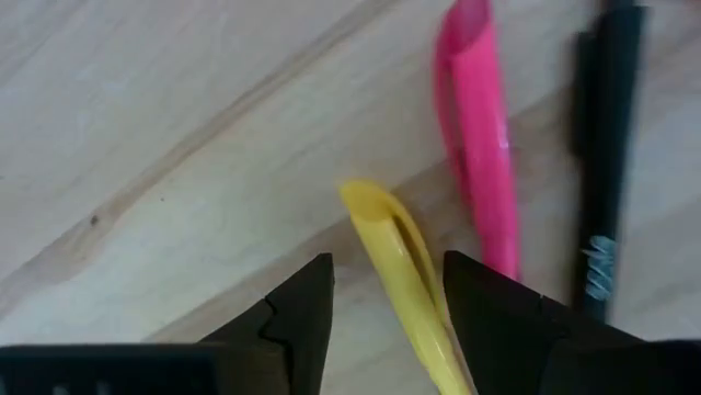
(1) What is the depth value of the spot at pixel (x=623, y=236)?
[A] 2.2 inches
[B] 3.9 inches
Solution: B
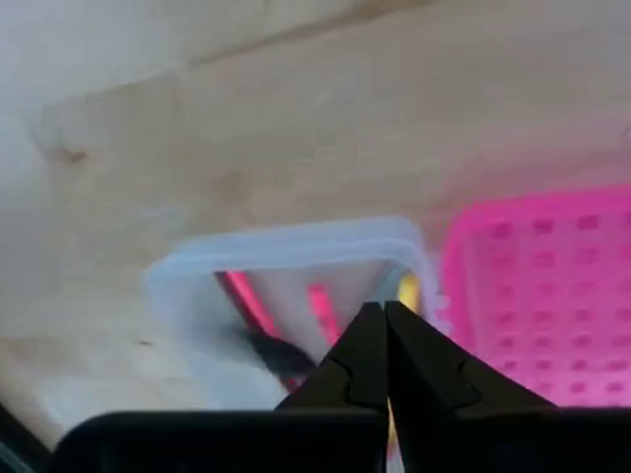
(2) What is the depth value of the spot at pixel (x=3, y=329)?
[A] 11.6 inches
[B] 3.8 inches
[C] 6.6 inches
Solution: A
